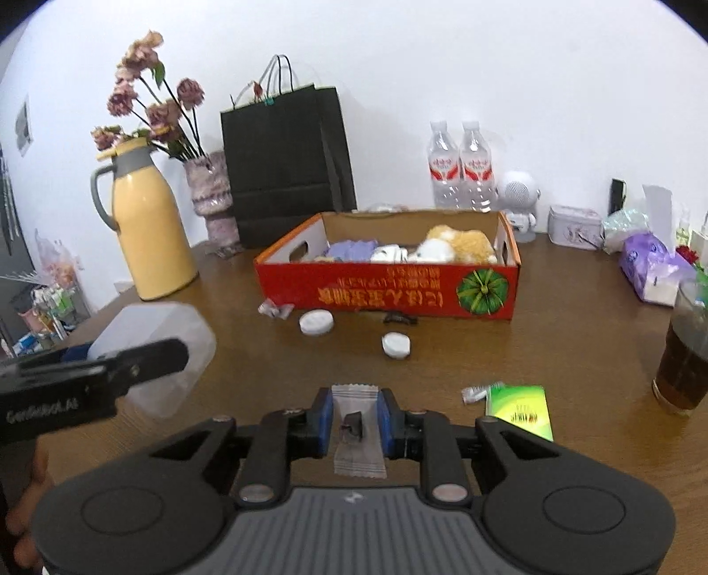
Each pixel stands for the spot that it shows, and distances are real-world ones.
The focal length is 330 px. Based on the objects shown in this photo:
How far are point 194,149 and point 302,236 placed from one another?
0.42 m

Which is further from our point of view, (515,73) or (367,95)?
(367,95)

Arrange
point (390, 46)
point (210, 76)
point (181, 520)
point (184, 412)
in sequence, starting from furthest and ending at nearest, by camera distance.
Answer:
1. point (210, 76)
2. point (390, 46)
3. point (184, 412)
4. point (181, 520)

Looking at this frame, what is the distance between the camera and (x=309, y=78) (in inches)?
22.50

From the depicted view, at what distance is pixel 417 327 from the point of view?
1.211 feet

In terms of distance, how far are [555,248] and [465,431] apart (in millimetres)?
565

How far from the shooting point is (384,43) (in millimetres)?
485

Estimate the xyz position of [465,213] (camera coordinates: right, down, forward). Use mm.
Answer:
(181, -174, 509)

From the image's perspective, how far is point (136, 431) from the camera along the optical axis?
272 mm

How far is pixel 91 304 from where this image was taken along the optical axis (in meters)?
1.49

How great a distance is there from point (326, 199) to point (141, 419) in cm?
49.2

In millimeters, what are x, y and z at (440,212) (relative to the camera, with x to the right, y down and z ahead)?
(142, -177, 522)

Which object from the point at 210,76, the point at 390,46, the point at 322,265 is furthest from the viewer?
the point at 210,76

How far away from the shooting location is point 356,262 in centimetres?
36.8

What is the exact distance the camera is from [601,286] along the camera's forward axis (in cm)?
38.7

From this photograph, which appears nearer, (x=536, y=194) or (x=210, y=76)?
(x=536, y=194)

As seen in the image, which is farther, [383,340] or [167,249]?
[167,249]

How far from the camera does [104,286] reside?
132.4 centimetres

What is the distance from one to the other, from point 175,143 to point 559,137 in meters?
0.82

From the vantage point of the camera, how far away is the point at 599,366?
0.27 metres

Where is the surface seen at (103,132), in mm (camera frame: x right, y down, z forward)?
(-639, -468, 543)

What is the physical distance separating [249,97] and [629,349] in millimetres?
807

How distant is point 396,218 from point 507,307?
11.13 inches
